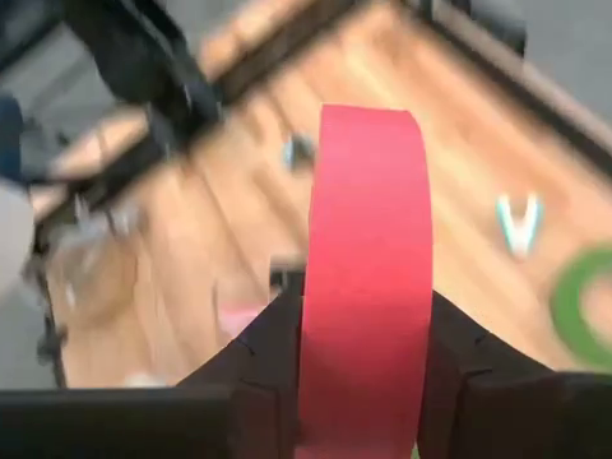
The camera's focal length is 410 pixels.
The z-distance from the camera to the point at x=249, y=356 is 6.6 centimetres.
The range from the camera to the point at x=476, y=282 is 44.2 centimetres.
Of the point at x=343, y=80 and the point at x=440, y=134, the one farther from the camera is the point at x=343, y=80.
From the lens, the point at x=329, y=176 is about 8.9 centimetres away.
